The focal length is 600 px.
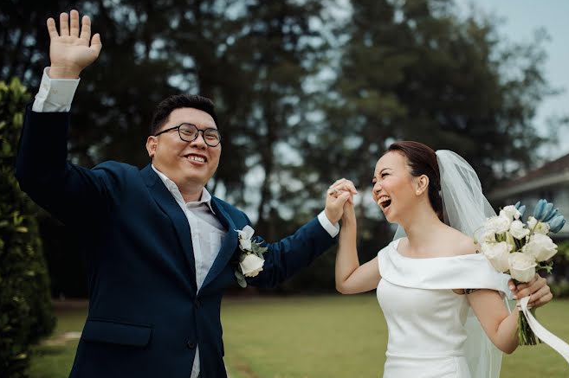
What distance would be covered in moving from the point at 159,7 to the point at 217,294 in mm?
21736

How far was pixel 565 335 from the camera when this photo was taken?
486 inches

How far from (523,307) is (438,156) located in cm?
108

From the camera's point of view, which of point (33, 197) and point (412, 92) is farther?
point (412, 92)

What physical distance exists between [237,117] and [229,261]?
78.0ft

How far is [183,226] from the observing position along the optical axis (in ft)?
9.14

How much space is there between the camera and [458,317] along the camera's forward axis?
9.86 ft

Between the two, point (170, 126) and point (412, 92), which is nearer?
point (170, 126)

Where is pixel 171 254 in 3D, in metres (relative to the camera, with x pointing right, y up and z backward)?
(-0.51, -0.29, -2.73)

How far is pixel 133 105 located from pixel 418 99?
57.1ft

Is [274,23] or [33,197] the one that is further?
[274,23]

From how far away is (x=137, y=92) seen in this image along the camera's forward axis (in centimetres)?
2075

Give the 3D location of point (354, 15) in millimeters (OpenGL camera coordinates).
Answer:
(3627, 8974, -31164)

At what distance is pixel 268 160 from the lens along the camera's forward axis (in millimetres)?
28879

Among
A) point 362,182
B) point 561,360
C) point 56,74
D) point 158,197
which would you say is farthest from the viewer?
point 362,182

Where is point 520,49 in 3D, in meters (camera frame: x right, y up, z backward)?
(14.43, 8.51, -36.31)

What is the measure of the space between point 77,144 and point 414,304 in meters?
20.1

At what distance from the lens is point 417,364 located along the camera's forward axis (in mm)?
3002

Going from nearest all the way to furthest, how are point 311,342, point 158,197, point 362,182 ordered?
point 158,197 → point 311,342 → point 362,182

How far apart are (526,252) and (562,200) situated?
35410 millimetres

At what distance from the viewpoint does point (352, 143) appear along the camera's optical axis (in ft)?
99.9

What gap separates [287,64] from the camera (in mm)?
26552

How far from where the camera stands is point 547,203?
2.68 m
